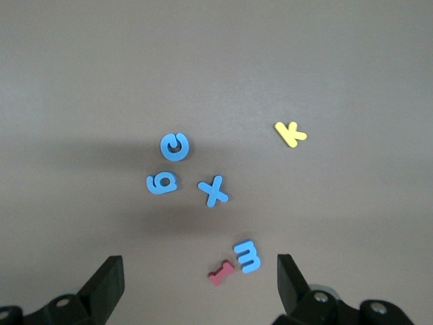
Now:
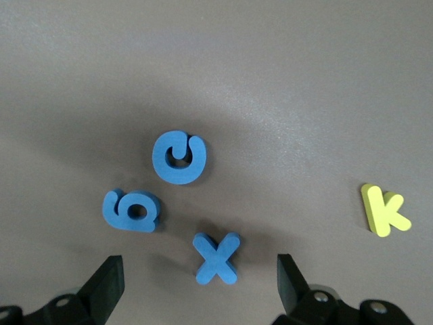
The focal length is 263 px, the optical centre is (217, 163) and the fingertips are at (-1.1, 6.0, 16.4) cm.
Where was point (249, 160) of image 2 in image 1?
[210, 135]
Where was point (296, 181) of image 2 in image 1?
[238, 135]
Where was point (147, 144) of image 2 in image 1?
[157, 146]
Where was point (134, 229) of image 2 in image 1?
[167, 191]
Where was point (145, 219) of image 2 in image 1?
[170, 183]
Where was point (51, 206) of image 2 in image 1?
[121, 196]
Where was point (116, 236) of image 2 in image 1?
[159, 198]
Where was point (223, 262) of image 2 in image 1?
[218, 191]
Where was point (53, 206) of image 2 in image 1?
[122, 195]
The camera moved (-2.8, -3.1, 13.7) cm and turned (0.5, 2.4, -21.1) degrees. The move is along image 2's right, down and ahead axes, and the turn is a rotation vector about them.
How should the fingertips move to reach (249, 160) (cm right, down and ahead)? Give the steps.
In image 1: (210, 135)
Lens distortion: small
Without the rotation = (210, 135) rotated by (-0.5, -2.4, 21.1) degrees = (209, 135)
Parallax in x = 209 - 249 = -40 px
Pixels from centre = 209 - 217 = -8 px
Depth = (focal length * move right - pixels from centre * move ahead) / parallax = (263 * (-2.8) - (-8) * 13.7) / (-40) = (-736.4 - (-109.6)) / (-40) = -626.8 / (-40) = 15.7 cm
Right of the camera = (x - centre x) * depth / focal length = (249 - 217) * 15.7 / 263 = 1.9 cm
Down from the camera = (y - centre y) * depth / focal length = (160 - 163) * 15.7 / 263 = -0.2 cm
Offset = (right, down, depth) - fingertips = (1.9, -0.2, 15.7) - (-1.1, 6.0, 16.4) = (3.0, -6.2, -0.7) cm
Would the fingertips close on that exact spot? no
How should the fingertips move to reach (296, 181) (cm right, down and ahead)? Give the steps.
In image 1: (238, 135)
Lens distortion: small
Without the rotation = (238, 135) rotated by (-0.5, -2.4, 21.1) degrees = (235, 145)
Parallax in x = 235 - 296 = -61 px
Pixels from centre = 235 - 217 = 18 px
Depth = (focal length * move right - pixels from centre * move ahead) / parallax = (263 * (-2.8) - 18 * 13.7) / (-61) = (-736.4 - 246.6) / (-61) = -983 / (-61) = 16.1 cm
Right of the camera = (x - centre x) * depth / focal length = (296 - 217) * 16.1 / 263 = 4.8 cm
Down from the camera = (y - centre y) * depth / focal length = (181 - 163) * 16.1 / 263 = 1.1 cm
Offset = (right, down, depth) - fingertips = (4.8, 1.1, 16.1) - (-1.1, 6.0, 16.4) = (5.9, -4.9, -0.3) cm
Would the fingertips close on that exact spot? no
